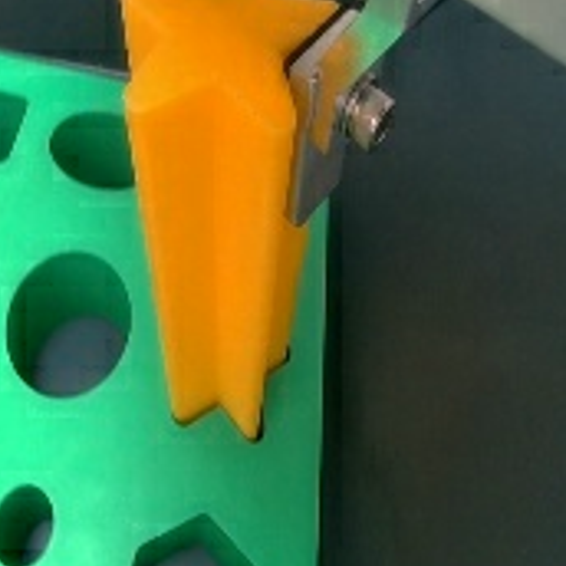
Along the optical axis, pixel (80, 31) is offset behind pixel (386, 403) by 8.2 cm.
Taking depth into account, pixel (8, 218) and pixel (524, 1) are 22.4 cm apart.
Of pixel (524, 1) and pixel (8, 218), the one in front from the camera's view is pixel (524, 1).
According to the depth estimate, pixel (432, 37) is 30.6 cm from the camera.
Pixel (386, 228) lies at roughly 28.1 cm from the camera.
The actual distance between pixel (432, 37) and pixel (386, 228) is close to 9.6 cm.
